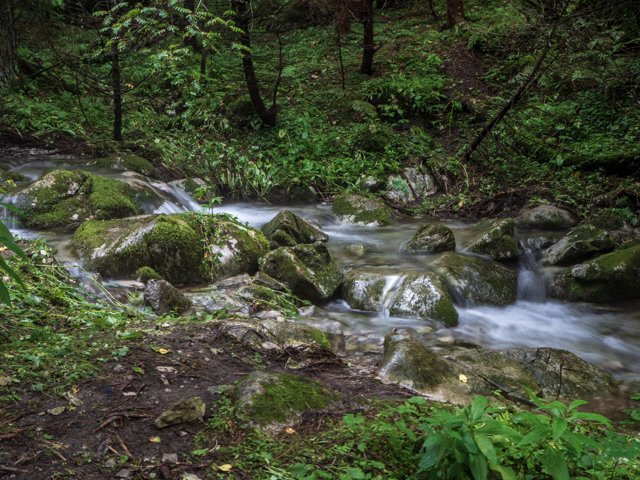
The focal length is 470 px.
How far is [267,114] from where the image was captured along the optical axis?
1230 centimetres

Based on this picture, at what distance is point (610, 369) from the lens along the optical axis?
488cm

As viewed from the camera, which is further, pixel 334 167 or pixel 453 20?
pixel 453 20

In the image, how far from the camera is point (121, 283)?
5.68m

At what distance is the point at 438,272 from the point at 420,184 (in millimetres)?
4384

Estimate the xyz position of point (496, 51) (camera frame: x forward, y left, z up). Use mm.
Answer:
(14145, -5357, 5712)

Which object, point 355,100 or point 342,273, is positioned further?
point 355,100

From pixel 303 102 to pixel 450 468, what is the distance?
12491 mm

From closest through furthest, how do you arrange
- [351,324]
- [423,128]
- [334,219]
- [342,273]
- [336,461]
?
[336,461]
[351,324]
[342,273]
[334,219]
[423,128]

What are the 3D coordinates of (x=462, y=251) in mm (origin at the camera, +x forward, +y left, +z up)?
(7588, -2311, -192)

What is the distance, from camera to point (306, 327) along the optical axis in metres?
4.51

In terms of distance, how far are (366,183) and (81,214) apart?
18.6ft

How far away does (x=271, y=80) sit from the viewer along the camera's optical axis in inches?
497

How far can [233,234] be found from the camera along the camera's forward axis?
260 inches

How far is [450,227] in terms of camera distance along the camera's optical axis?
29.2 feet

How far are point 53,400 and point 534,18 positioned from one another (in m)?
8.50

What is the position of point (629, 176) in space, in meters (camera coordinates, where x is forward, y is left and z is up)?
(8.82, -5.87, 1.20)

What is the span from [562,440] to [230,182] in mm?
8984

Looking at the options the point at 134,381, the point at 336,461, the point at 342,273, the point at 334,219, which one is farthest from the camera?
the point at 334,219

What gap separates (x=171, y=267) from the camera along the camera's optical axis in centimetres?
606

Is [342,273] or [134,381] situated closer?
[134,381]

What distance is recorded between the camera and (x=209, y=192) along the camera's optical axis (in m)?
10.0

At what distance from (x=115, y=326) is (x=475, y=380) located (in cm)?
298
